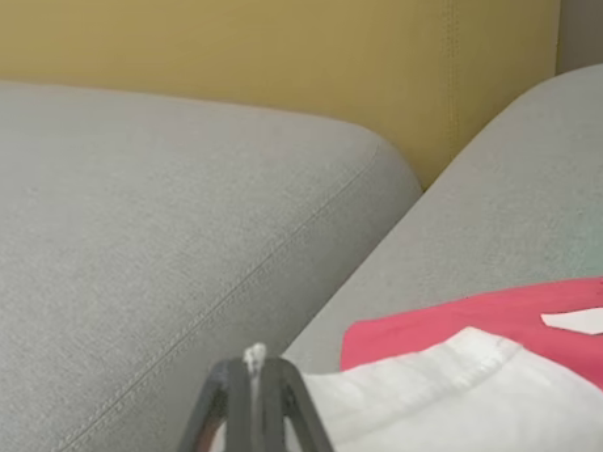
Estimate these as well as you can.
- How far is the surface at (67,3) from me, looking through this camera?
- I'd say 96.4 cm.
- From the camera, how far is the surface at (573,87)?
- The surface at (573,87) sits about 63.1 cm away.
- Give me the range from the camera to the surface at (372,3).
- The camera is 69.3 cm from the surface at (372,3).
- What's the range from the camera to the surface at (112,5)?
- Somewhere near 91.2 cm.
